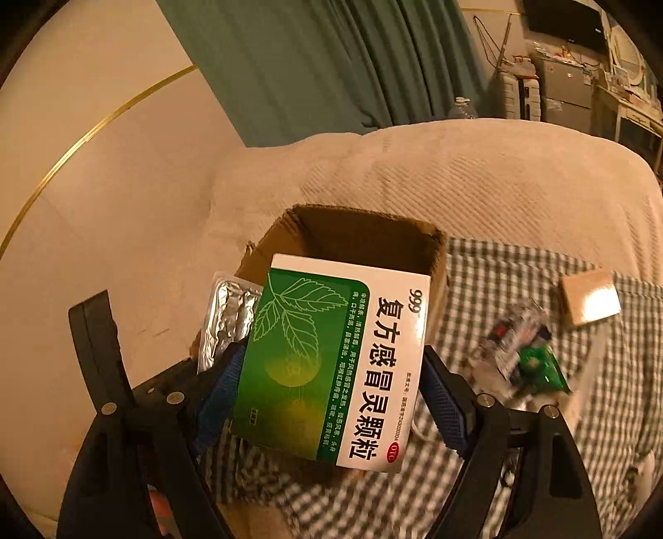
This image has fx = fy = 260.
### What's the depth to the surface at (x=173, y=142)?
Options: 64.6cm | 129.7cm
64.6cm

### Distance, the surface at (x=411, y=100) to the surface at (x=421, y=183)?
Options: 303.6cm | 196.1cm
196.1cm

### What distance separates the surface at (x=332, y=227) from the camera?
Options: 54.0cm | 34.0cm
34.0cm

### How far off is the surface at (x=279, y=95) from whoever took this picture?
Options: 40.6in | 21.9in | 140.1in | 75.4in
40.6in

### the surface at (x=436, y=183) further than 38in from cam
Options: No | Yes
No

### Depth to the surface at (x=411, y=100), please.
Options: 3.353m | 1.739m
1.739m

